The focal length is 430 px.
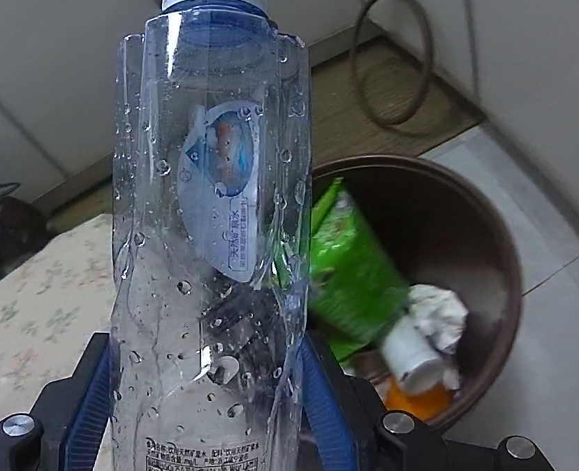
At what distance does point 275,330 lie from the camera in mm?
97

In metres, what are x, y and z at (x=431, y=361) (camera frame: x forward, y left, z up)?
(0.410, -0.149, -0.126)

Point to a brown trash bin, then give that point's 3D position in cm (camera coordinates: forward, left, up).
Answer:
(479, 230), at (34.6, -16.5, 0.3)

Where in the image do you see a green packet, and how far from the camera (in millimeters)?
(353, 279), 410 millimeters

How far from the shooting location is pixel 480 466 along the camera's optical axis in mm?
72

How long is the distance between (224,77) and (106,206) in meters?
0.95

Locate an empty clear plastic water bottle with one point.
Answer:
(210, 272)

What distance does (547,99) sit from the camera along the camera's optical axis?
47.1 centimetres

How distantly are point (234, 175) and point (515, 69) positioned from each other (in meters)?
0.57

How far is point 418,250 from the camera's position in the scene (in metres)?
0.46

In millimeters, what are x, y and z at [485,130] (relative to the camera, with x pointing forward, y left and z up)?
(733, -373, 191)

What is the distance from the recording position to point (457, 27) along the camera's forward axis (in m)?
0.59

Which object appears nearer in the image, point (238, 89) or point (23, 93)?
point (238, 89)

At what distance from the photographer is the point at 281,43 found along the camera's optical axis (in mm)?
96

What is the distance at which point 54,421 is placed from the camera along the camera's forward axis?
7.1cm

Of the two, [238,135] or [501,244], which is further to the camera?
[501,244]

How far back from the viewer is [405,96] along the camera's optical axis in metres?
0.85

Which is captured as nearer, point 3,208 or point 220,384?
point 220,384

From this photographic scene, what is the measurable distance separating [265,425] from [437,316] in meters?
0.41
